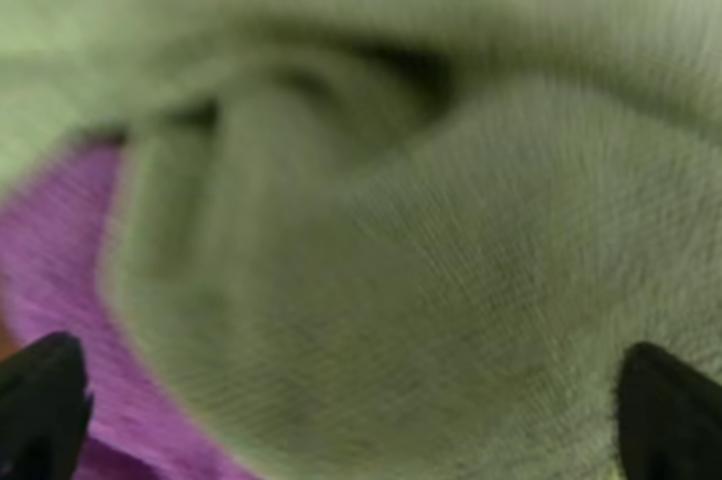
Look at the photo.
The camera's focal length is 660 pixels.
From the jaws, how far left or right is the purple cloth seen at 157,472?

4.5 cm left

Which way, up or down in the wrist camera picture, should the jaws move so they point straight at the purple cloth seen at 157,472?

down

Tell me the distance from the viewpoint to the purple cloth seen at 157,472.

15.6 cm

